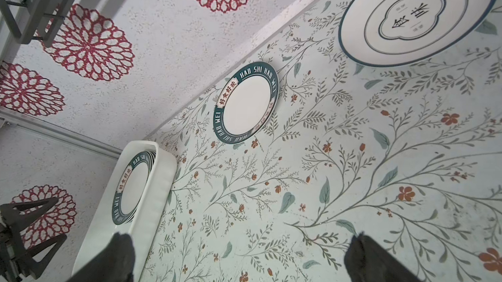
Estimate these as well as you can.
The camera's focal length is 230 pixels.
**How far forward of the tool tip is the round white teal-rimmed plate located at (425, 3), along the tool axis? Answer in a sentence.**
The approach-axis offset between the TCP and the round white teal-rimmed plate located at (425, 3) is 27.8 centimeters.

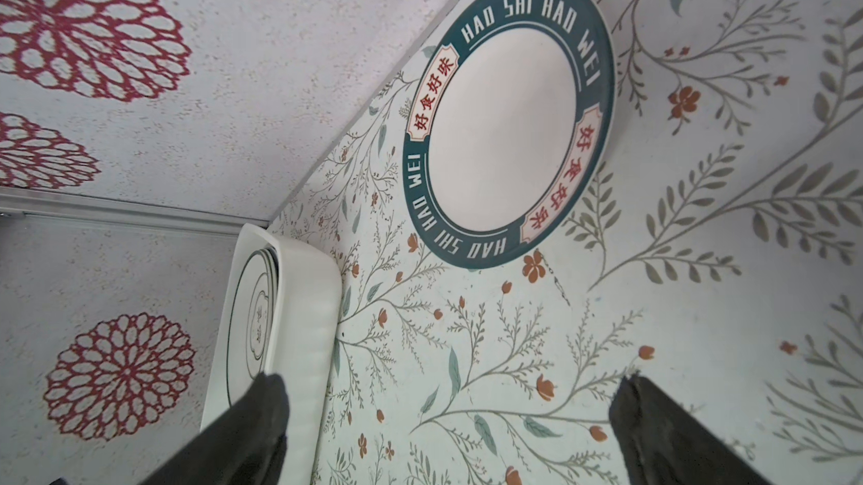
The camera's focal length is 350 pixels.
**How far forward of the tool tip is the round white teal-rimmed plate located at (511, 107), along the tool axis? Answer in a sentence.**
The approach-axis offset between the TCP and the round white teal-rimmed plate located at (511, 107) is 16.9 centimeters.

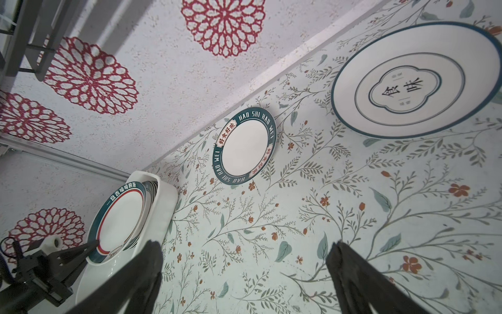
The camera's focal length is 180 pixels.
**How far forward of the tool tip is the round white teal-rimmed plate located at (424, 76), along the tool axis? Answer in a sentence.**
The approach-axis offset between the TCP and the round white teal-rimmed plate located at (424, 76) is 19.7 centimeters.

